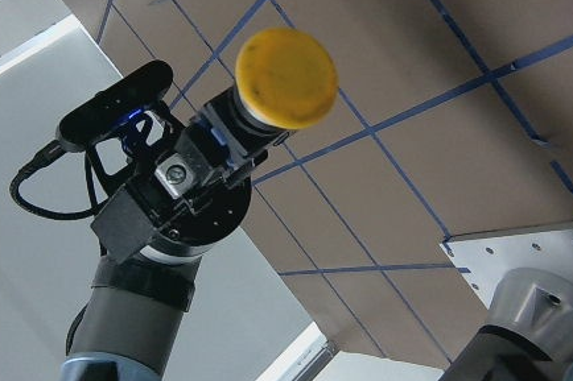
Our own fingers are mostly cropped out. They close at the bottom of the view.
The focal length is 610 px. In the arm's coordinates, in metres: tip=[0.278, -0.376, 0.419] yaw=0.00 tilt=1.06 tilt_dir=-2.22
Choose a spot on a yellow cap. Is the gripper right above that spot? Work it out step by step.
Yellow cap: at (285, 71)
Going straight down, the gripper lands: right of the image
Error right in the image ≈ -0.080 m
Error up in the image ≈ 0.005 m
Image right, in the arm's axes = (cos(yaw), sin(yaw)) = (cos(0.00), sin(0.00)) = (1.000, 0.000)
Image up, in the arm's axes = (-sin(yaw), cos(yaw)) = (0.000, 1.000)
Move = error right · image right + error up · image up = -0.080 · (1.000, 0.000) + 0.005 · (0.000, 1.000) = (-0.080, 0.005) m
Goal = tip + move = (0.278, -0.376) + (-0.080, 0.005) = (0.198, -0.371) m
Length of the move = √((-0.080)² + 0.005²) = 0.080 m
Lined up (within 0.02 m)? 0.080 ≥ 0.02, so no
